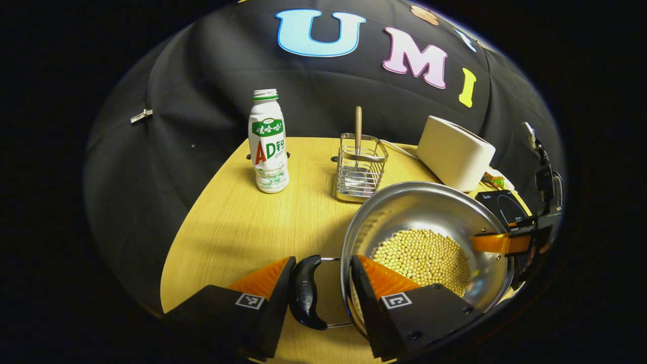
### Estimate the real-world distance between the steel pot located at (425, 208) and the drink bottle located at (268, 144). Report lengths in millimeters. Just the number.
255

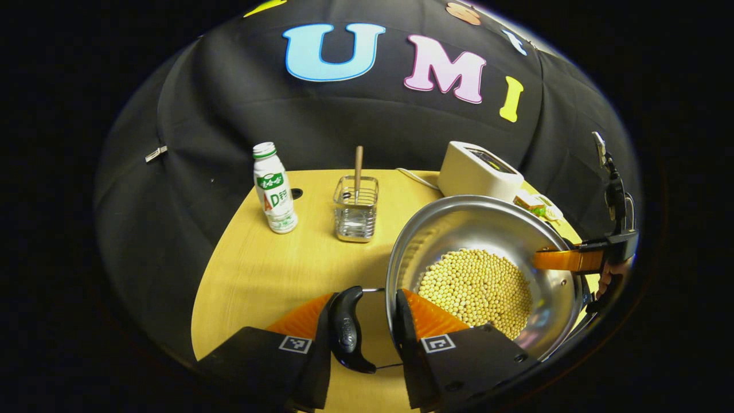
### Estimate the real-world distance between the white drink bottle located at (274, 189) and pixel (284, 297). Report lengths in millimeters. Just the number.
194

